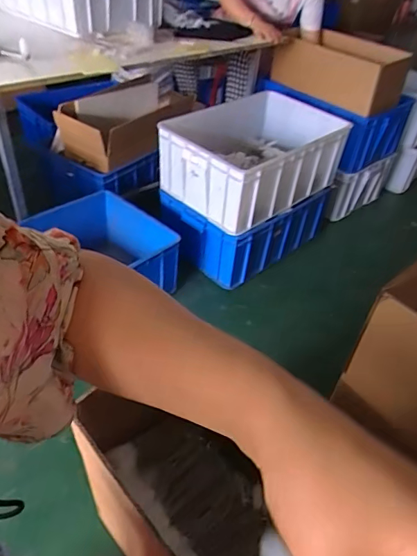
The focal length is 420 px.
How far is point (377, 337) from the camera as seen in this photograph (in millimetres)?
599

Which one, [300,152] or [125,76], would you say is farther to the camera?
[125,76]

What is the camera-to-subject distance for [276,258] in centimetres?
157.9

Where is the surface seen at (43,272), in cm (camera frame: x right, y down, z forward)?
(-9.9, -0.4, 25.6)

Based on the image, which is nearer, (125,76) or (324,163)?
(324,163)

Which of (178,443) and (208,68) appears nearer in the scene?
(178,443)

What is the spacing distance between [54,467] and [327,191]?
1.314 m

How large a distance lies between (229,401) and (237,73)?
2010mm

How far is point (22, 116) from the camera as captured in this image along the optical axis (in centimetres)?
209.0

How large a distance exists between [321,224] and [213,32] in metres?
0.861

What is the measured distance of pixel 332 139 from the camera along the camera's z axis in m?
1.404

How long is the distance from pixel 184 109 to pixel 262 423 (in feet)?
4.973

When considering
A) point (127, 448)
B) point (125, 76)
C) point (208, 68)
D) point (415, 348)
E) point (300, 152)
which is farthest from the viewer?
point (125, 76)

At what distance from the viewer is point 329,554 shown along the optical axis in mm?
145

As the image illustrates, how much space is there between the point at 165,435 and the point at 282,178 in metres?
0.864

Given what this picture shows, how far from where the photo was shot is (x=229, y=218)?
134.8 centimetres

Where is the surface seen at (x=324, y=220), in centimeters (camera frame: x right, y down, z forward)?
(48.9, -24.4, 178.7)

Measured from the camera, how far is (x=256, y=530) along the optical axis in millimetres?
737

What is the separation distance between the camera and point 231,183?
1.260m

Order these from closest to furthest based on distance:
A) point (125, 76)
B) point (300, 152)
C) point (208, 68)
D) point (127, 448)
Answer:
point (127, 448), point (300, 152), point (208, 68), point (125, 76)

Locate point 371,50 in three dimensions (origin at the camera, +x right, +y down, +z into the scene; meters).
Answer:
(0.511, -0.710, 1.327)

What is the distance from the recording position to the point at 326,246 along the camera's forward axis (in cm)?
164.2

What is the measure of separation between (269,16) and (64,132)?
0.897m
